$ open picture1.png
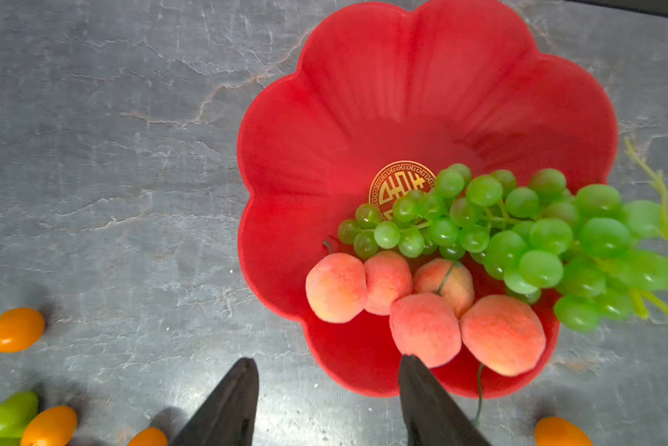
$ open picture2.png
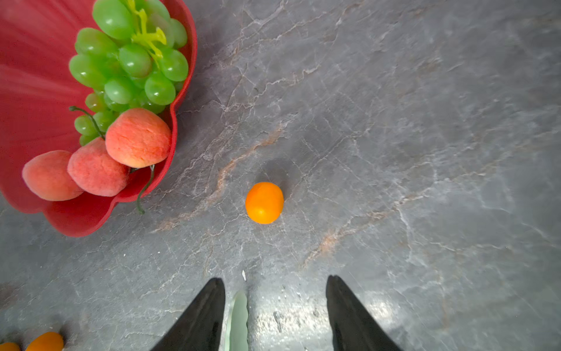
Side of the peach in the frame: left.
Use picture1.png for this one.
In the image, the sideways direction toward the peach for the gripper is right.
